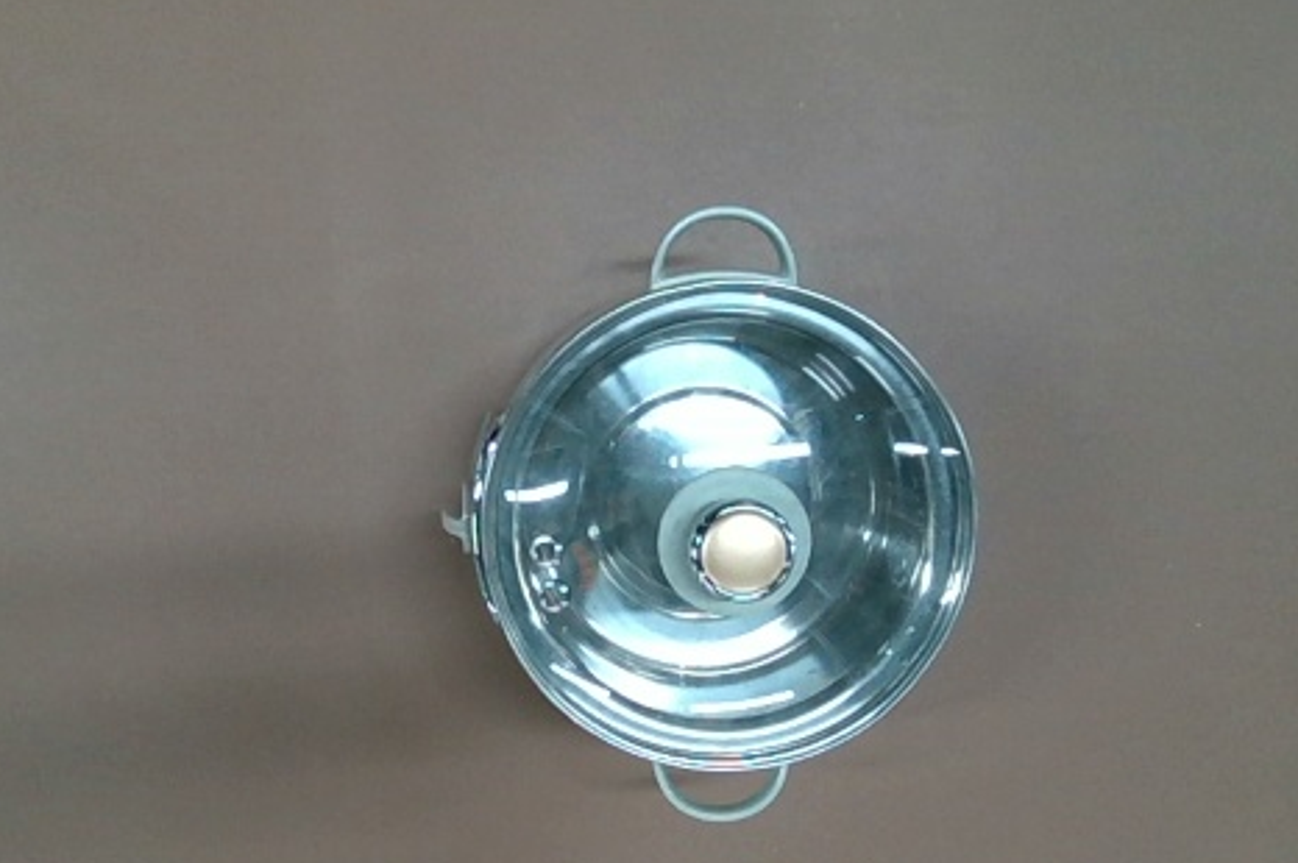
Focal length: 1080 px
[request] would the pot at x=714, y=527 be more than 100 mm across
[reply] Yep.
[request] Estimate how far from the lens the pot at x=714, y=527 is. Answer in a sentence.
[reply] Seen from the camera, the pot at x=714, y=527 lies at a depth of 18.6 in.
